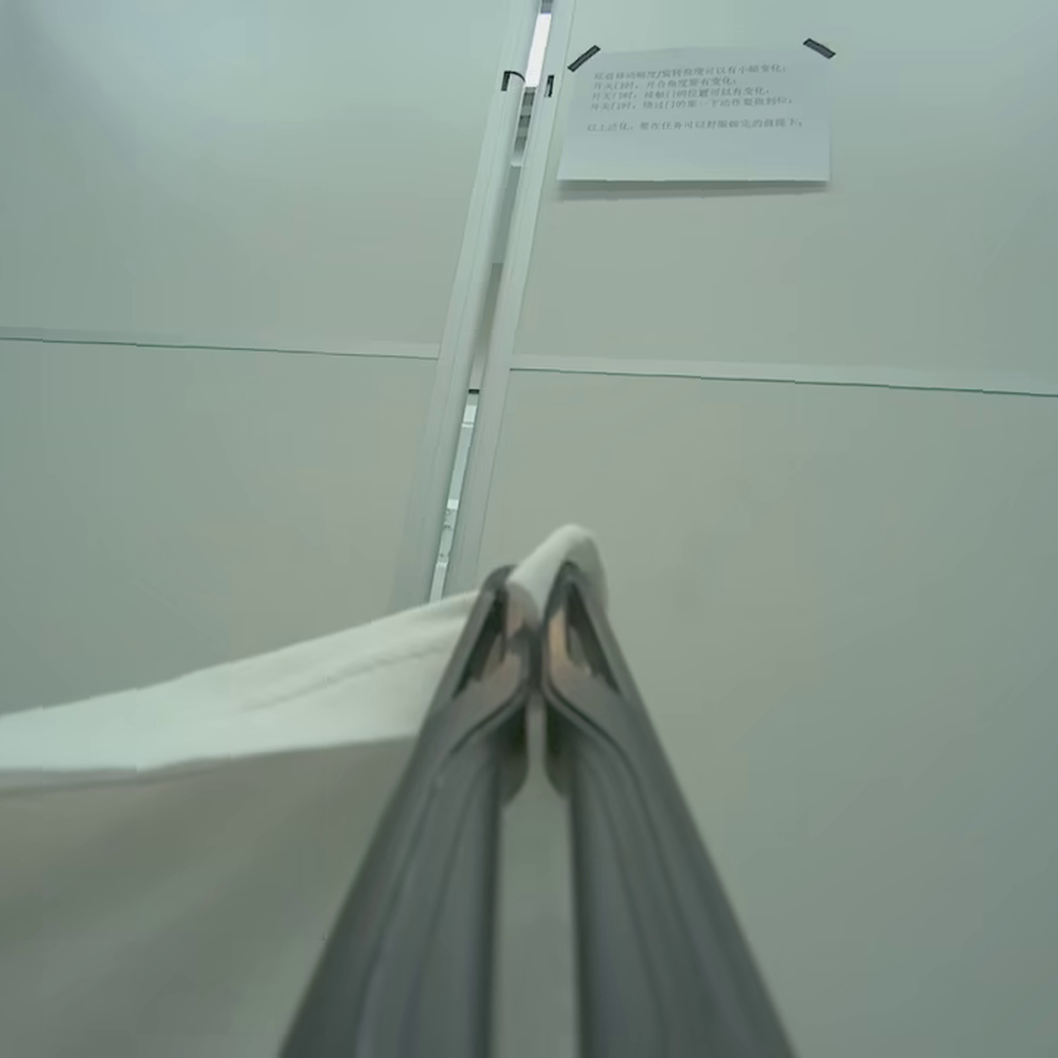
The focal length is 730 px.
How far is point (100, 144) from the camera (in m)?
1.07
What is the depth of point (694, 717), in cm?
67.8
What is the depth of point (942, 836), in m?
0.61
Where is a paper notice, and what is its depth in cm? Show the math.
Position in the image: (697, 115)
Edges: (560, 114), (828, 114)
Apparent span = 828 − 560 = 268 px
Physical span ≈ 33.6 cm
Distance = focal length × physical span / apparent span = 730 × 33.6 / 268 = 91.5 cm
